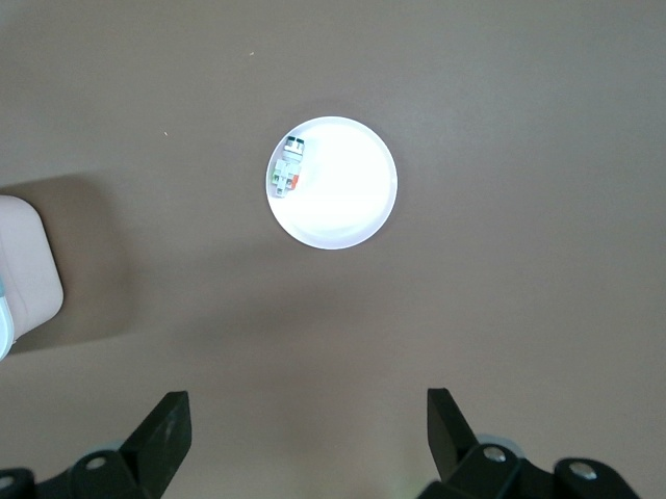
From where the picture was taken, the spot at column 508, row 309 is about 60.3 cm away.
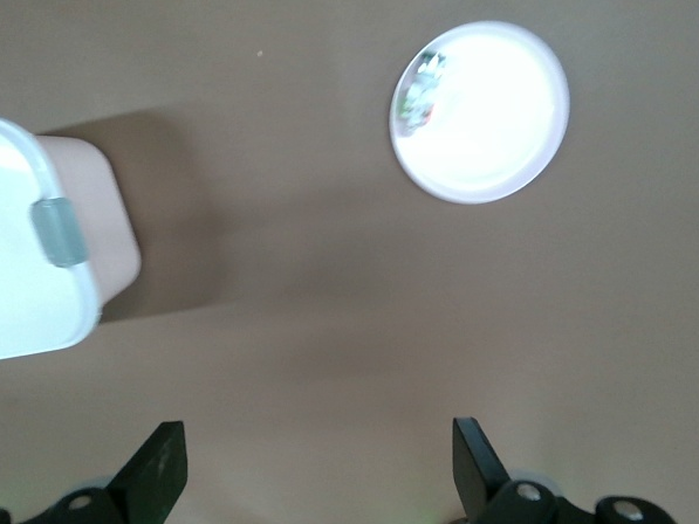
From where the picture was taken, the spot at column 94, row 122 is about 55.1 cm away.
